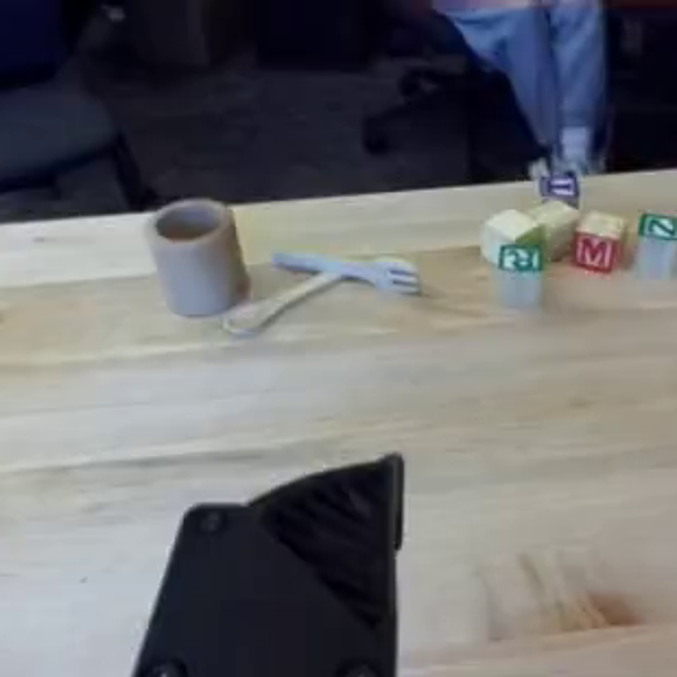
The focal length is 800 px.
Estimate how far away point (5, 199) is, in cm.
222.3
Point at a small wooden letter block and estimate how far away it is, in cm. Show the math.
Pixel: (601, 228)
Edges: (594, 271), (603, 215)
Apparent size = √((603 - 594)² + (271 - 215)²) = 57 px
True size ≈ 3.8 cm
Depth = focal length · true size / apparent size = 800 · 3.8 / 57 = 53.3 cm
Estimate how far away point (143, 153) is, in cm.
245.9
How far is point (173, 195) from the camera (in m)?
2.28
